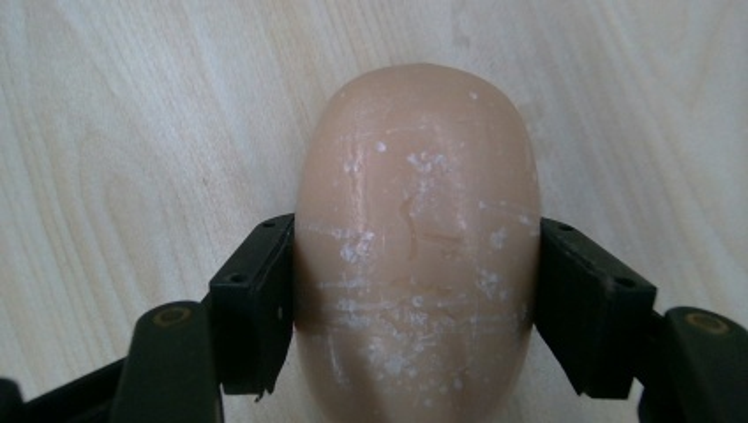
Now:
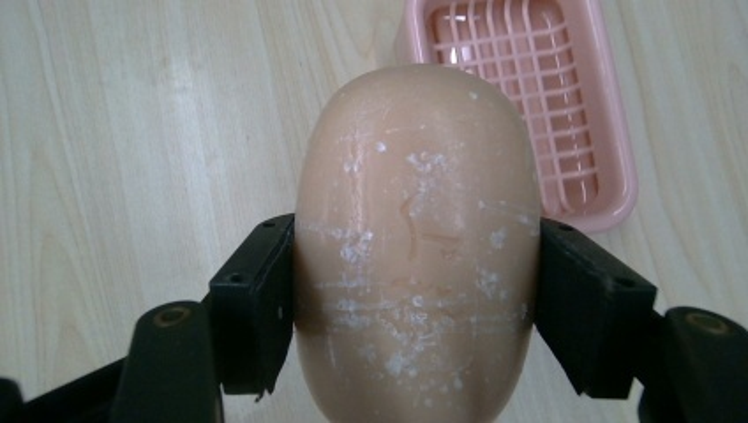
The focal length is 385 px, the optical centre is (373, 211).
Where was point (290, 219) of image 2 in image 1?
on the gripper
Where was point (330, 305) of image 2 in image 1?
moved
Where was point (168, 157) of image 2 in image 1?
out of view
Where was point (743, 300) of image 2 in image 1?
out of view
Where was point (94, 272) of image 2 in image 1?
out of view
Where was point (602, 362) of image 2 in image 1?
on the gripper
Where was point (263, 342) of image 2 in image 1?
on the gripper
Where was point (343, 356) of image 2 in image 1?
moved
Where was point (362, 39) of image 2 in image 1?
out of view
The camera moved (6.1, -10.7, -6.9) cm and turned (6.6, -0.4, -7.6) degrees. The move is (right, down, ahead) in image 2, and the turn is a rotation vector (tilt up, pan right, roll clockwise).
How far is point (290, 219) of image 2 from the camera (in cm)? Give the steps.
In image 1: it moves with the camera, so can't triangulate
Depth by eye ≈ 8.7 cm
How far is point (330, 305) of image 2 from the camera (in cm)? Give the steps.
In image 1: it moved, so can't triangulate
Depth by eye ≈ 7.3 cm
